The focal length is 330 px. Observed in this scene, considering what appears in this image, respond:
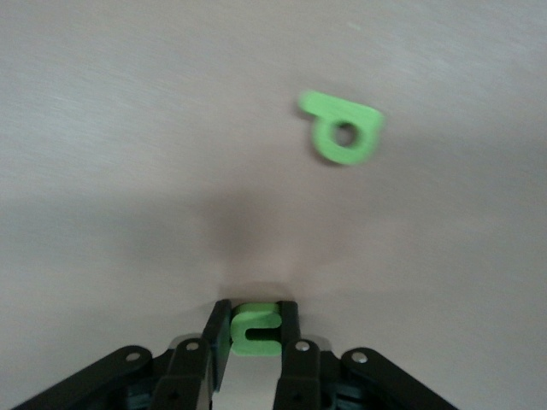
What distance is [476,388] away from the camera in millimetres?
159

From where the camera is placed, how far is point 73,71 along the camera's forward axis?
0.453 ft

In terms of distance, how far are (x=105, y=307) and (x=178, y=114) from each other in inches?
3.89

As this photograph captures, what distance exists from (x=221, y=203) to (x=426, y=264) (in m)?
0.095

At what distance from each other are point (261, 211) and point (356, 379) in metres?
0.075

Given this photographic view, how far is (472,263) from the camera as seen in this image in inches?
5.78

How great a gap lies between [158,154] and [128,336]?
9.1 centimetres

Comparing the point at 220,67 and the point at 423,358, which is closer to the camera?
the point at 220,67

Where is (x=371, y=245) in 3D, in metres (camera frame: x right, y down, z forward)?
(0.042, 0.016, 0.147)

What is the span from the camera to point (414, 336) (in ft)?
0.509

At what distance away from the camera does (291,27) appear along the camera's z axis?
0.131 m

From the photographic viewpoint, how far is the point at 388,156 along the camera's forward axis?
0.457ft

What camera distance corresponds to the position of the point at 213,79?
0.136 m

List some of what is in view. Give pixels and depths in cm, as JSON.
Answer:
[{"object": "small green c-shaped letter", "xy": [256, 332], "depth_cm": 15.2}]

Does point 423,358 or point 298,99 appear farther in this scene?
point 423,358

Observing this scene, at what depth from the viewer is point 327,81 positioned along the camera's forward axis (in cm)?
13.4

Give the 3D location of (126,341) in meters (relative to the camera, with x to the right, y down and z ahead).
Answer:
(-0.074, 0.066, 0.163)
